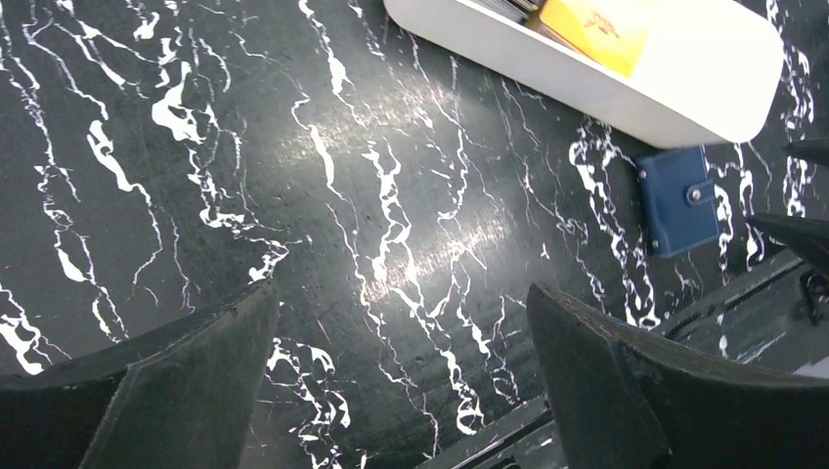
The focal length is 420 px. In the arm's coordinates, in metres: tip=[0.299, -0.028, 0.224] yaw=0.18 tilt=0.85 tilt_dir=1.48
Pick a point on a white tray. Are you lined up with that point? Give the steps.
White tray: at (692, 100)
Where the gripper would land if it went straight down: (331, 242)
Error right in the image ≈ 0.362 m
Error up in the image ≈ 0.137 m
Image right, in the arm's axes = (cos(yaw), sin(yaw)) = (cos(0.18), sin(0.18)) = (0.984, 0.179)
Image up, in the arm's axes = (-sin(yaw), cos(yaw)) = (-0.179, 0.984)
Move = error right × image right + error up × image up = 0.362 × (0.984, 0.179) + 0.137 × (-0.179, 0.984) = (0.332, 0.200) m
New position = tip + move = (0.299, -0.028) + (0.332, 0.200) = (0.631, 0.172) m
Distance to move = √(0.332² + 0.200²) = 0.388 m
Lined up (within 0.02 m)? 0.388 ≥ 0.02, so no
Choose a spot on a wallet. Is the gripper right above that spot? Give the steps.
Wallet: at (675, 183)
Where the gripper would land if it went straight down: (331, 242)
Error right in the image ≈ 0.337 m
Error up in the image ≈ 0.054 m
Image right, in the arm's axes = (cos(yaw), sin(yaw)) = (cos(0.18), sin(0.18)) = (0.984, 0.179)
Image up, in the arm's axes = (-sin(yaw), cos(yaw)) = (-0.179, 0.984)
Move = error right × image right + error up × image up = 0.337 × (0.984, 0.179) + 0.054 × (-0.179, 0.984) = (0.322, 0.113) m
New position = tip + move = (0.299, -0.028) + (0.322, 0.113) = (0.621, 0.085) m
Distance to move = √(0.322² + 0.113²) = 0.341 m
Lined up (within 0.02 m)? 0.341 ≥ 0.02, so no
